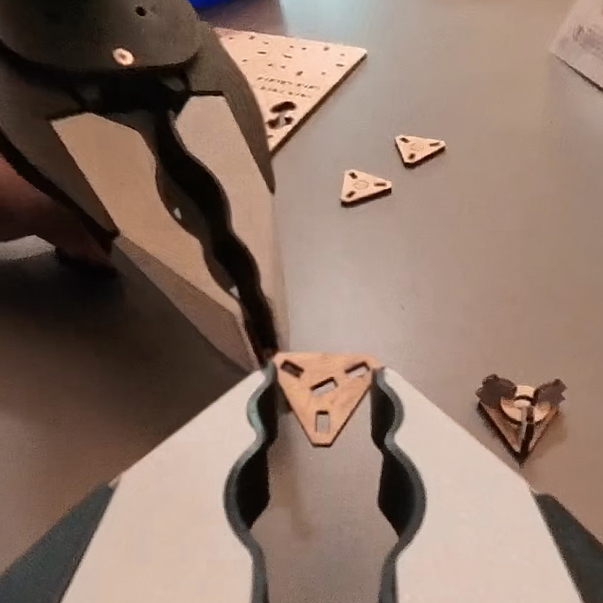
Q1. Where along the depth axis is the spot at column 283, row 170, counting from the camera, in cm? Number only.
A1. 35.8

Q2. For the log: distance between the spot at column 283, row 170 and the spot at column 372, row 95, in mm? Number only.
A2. 97

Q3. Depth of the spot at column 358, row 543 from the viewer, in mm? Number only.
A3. 184

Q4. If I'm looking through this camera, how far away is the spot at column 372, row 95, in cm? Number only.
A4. 41.2

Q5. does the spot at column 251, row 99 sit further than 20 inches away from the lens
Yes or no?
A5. No.

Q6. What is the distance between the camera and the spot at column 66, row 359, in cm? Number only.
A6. 26.3

